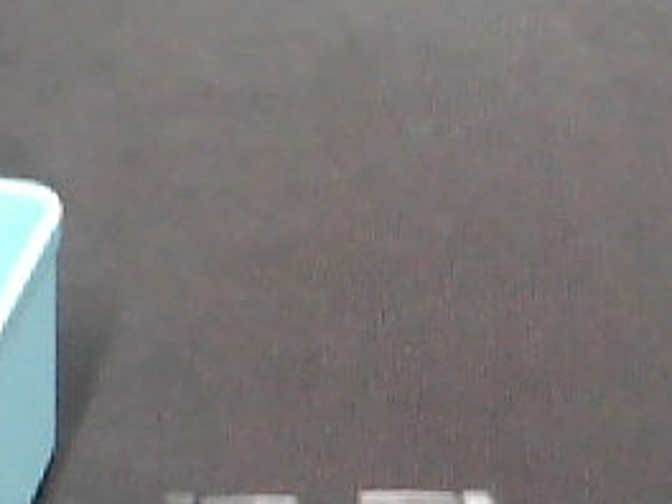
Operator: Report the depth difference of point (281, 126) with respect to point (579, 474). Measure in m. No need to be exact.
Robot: Around 0.18 m
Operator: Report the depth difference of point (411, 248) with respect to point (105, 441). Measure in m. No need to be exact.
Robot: Around 0.10 m
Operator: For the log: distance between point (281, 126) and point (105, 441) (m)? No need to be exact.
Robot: Around 0.22 m
